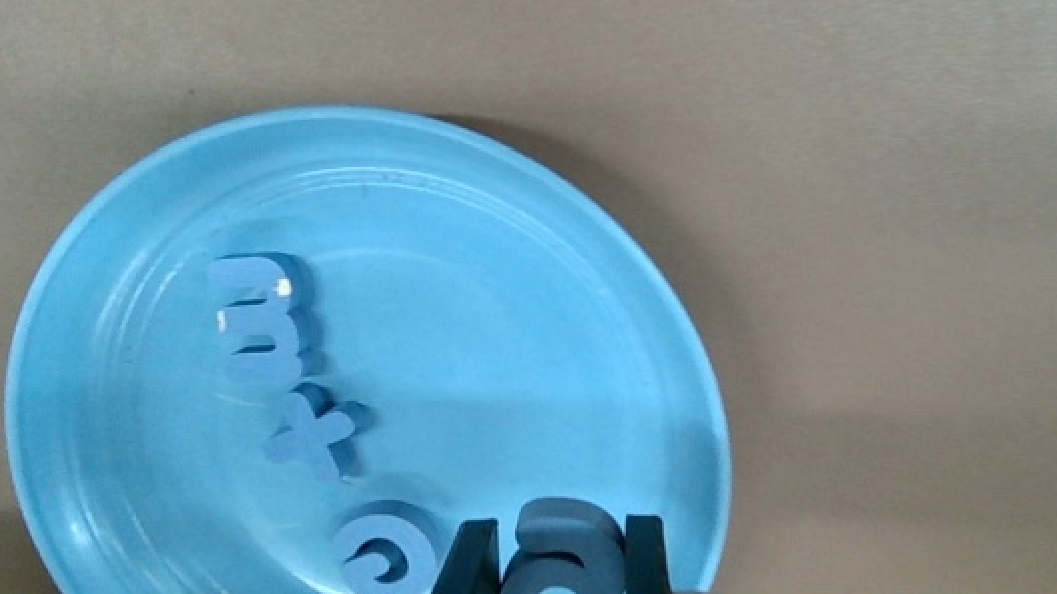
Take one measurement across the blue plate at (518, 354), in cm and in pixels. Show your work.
Physical span: about 18.3 cm
Edges: (8, 432), (686, 316)
Span in the image = sqrt((686 - 8)^2 + (432 - 316)^2) = 688 px
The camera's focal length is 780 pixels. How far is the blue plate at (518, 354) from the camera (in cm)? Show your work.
Distance from the camera = focal length * physical span / span in the image = 780 * 18.3 / 688 = 20.7 cm
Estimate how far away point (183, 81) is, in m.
0.211
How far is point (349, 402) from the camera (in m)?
0.225
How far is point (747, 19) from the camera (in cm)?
20.0
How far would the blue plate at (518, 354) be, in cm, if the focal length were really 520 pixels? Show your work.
Distance from the camera = focal length * physical span / span in the image = 520 * 18.3 / 688 = 13.8 cm
